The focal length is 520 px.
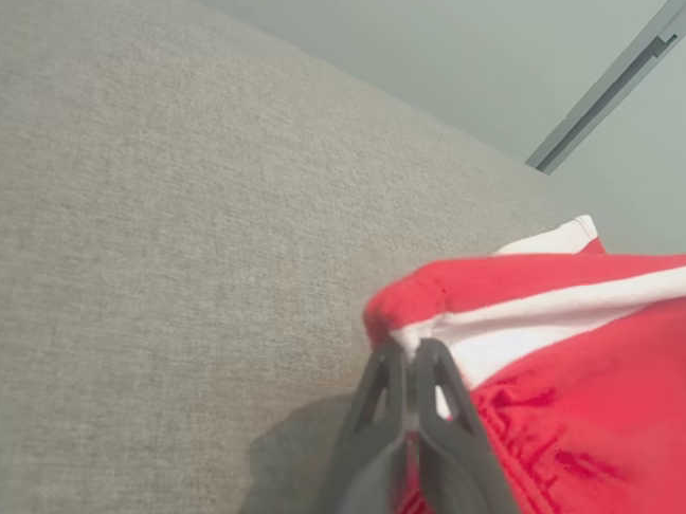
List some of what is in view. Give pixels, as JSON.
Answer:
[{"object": "red cloth", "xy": [653, 485]}]

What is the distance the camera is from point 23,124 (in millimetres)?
175

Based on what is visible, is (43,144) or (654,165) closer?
(43,144)

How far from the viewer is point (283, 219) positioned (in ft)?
0.664

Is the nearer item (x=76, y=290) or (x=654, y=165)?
(x=76, y=290)

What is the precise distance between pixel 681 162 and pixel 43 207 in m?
0.961

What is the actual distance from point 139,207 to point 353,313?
0.247ft

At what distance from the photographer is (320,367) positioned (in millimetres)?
164

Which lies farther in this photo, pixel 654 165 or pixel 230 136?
pixel 654 165

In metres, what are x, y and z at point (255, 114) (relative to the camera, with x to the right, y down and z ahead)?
(-0.038, -0.062, 0.247)

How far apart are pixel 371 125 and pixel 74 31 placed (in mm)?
145

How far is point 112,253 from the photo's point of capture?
15.6 centimetres

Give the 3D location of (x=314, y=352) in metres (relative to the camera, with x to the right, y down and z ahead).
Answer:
(-0.009, 0.030, 0.166)

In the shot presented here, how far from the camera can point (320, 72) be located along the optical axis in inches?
12.89

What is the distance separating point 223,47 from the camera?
284 mm

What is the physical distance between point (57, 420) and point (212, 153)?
117 mm

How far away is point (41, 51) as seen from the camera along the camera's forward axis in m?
0.205

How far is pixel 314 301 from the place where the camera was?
7.12 inches
